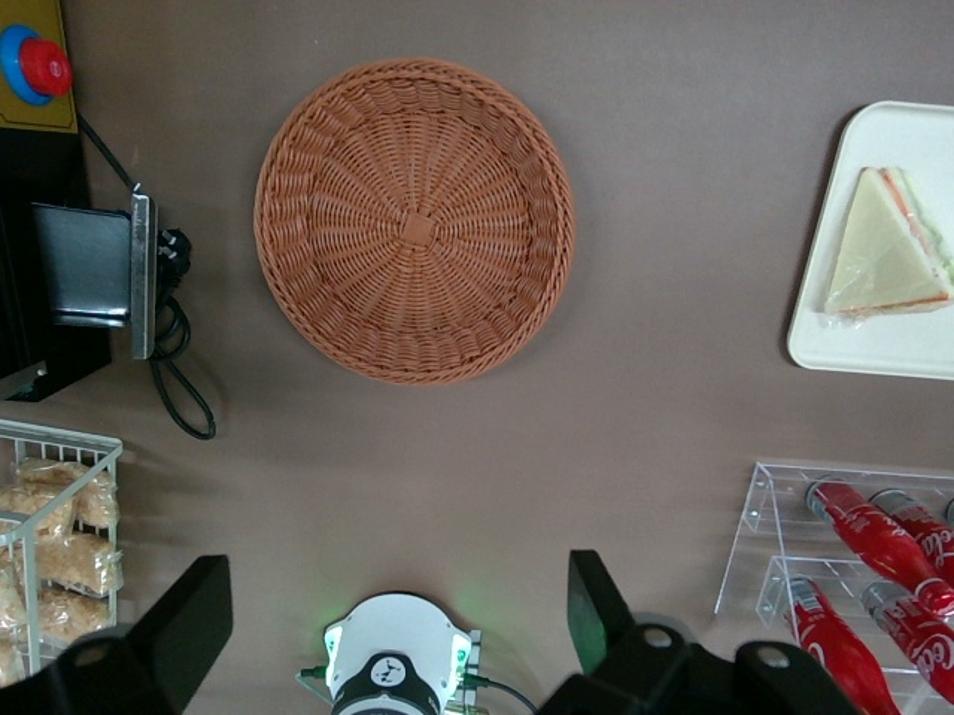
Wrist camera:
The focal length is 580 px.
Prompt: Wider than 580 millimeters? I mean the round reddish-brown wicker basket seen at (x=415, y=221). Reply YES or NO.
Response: NO

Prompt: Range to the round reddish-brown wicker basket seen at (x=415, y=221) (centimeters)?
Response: 56.5

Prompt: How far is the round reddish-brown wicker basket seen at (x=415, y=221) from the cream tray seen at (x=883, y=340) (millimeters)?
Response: 514

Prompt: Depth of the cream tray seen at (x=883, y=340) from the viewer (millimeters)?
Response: 619

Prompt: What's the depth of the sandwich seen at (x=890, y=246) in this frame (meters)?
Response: 0.563

